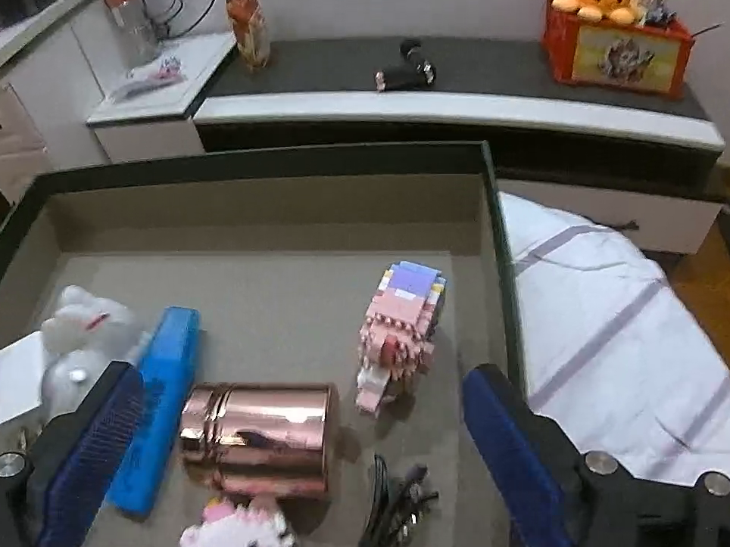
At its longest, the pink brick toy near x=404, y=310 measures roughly 0.055 meters.
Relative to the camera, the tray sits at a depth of 0.265 meters.
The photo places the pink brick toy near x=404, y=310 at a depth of 0.165 meters.
